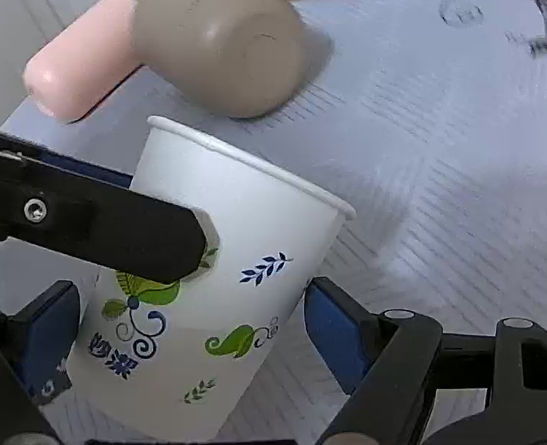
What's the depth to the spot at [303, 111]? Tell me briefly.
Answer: Maybe 29.9 centimeters.
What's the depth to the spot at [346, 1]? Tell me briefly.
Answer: Maybe 37.3 centimeters.
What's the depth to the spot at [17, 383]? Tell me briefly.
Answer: Maybe 6.9 centimeters.
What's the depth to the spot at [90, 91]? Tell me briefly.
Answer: Maybe 37.5 centimeters.
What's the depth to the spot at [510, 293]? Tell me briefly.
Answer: Maybe 17.9 centimeters.
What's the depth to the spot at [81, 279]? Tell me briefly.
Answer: Maybe 26.3 centimeters.
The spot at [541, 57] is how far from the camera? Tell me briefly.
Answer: Close to 25.7 centimeters.
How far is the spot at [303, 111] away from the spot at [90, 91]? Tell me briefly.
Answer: Estimated: 17.3 centimeters.
